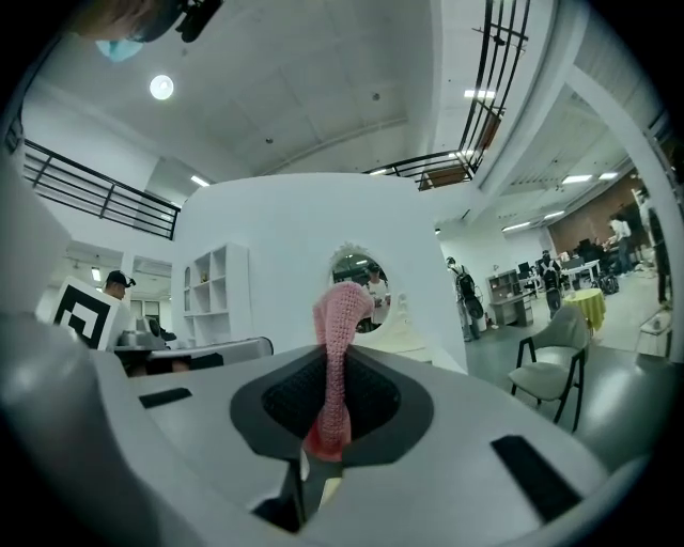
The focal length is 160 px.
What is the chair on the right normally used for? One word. Sitting
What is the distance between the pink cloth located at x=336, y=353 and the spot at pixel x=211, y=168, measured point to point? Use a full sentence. The distance separating the pink cloth located at x=336, y=353 and the spot at pixel x=211, y=168 is roughly 5.532 m.
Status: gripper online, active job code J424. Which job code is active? The active job code is J424.
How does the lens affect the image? Fisheye distortion with dark corners
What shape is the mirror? Oval
